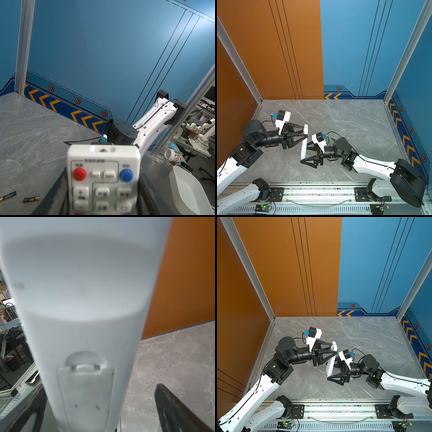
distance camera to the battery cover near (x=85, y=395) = 6 cm
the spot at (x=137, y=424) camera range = 32 cm
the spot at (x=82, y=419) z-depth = 7 cm
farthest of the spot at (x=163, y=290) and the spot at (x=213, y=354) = the spot at (x=163, y=290)
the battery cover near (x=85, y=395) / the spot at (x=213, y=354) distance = 51 cm
